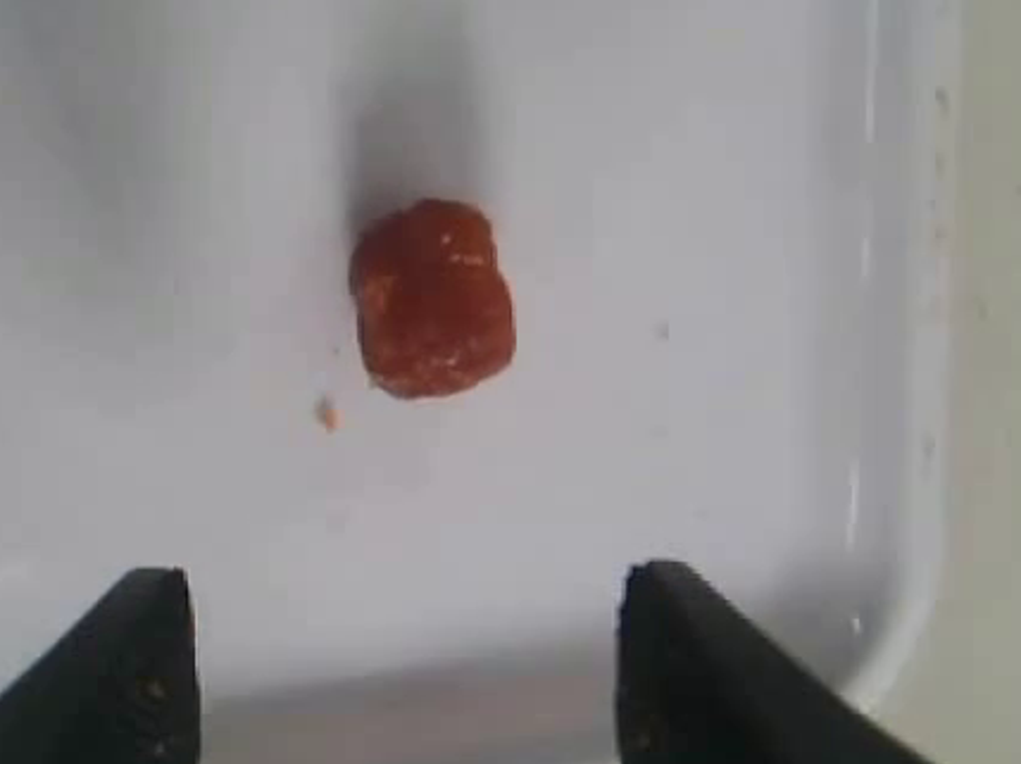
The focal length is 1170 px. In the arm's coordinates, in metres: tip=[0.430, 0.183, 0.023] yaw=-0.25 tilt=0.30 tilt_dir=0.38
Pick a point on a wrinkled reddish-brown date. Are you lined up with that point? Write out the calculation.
Wrinkled reddish-brown date: at (427, 282)
Spot straight below the gripper: (331, 519)
Gap right in the image ≈ 0.007 m
Gap up in the image ≈ 0.035 m
Image right, in the arm's axes = (cos(yaw), sin(yaw)) = (cos(-0.25), sin(-0.25)) = (0.969, -0.247)
Image up, in the arm's axes = (-sin(yaw), cos(yaw)) = (0.247, 0.969)
Move = gap right × image right + gap up × image up = 0.007 × (0.969, -0.247) + 0.035 × (0.247, 0.969) = (0.015, 0.032) m
New position = tip + move = (0.430, 0.183) + (0.015, 0.032) = (0.445, 0.215) m
Length of the move = √(0.015² + 0.032²) = 0.035 m
Lined up (within 0.02 m)? 0.035 ≥ 0.02, so no
